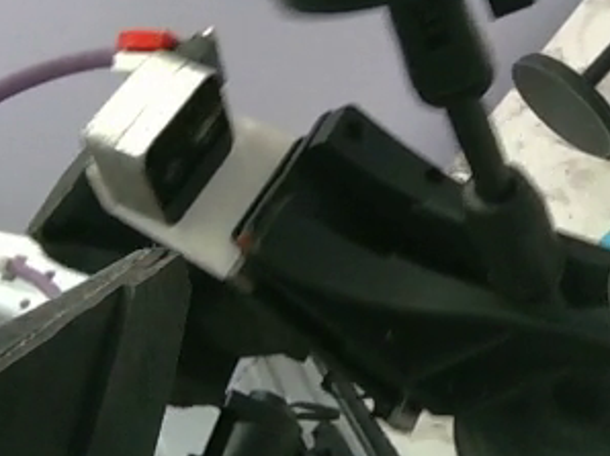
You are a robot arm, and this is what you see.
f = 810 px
pixel (369, 207)-pixel (17, 424) closer to camera ... pixel (17, 424)
pixel (404, 416) / pixel (369, 207) distance (centimetres) ... 8
direct distance pixel (17, 424)–pixel (95, 158) (centimetres) ... 17
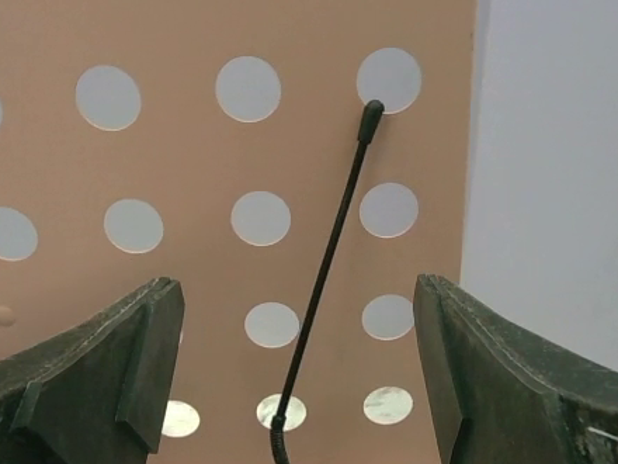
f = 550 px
pixel (118, 184) / pixel (59, 6) distance (centimetres) ... 6
direct distance pixel (215, 446)–pixel (524, 23) (centimetres) ... 54
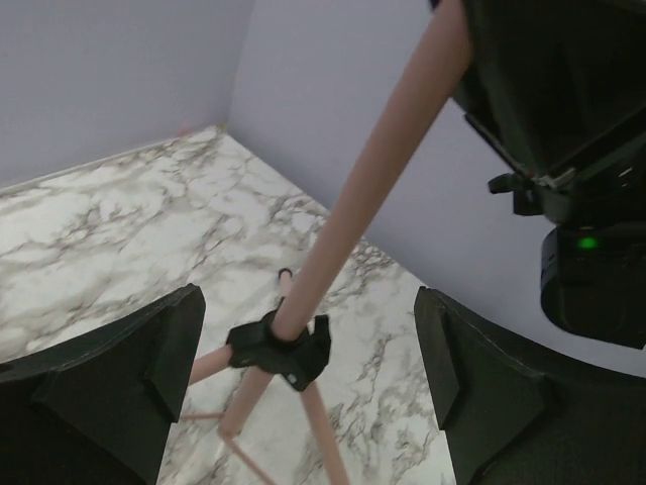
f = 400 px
pixel (255, 453) / pixel (434, 198) distance (centimetres) ... 46
direct distance pixel (66, 387)–pixel (569, 143) (centimetres) ... 17
